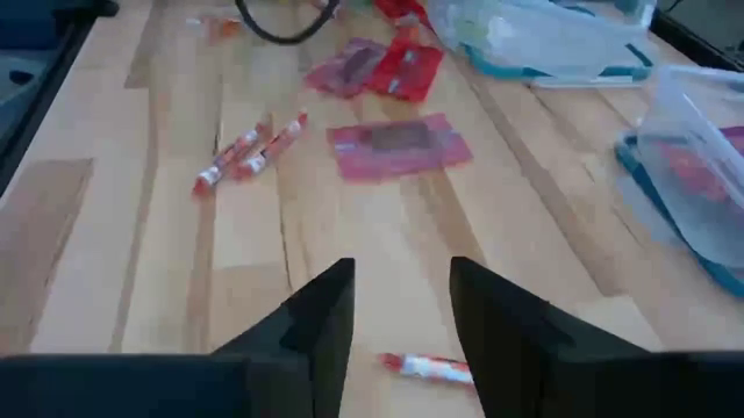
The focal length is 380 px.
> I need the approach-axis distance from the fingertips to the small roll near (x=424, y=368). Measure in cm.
Roughly 6.3 cm.
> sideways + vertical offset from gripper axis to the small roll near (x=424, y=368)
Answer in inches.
Right: 0.7 in; down: 3.7 in.
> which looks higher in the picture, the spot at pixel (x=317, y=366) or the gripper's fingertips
The gripper's fingertips.
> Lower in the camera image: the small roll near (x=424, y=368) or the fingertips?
The small roll near (x=424, y=368).
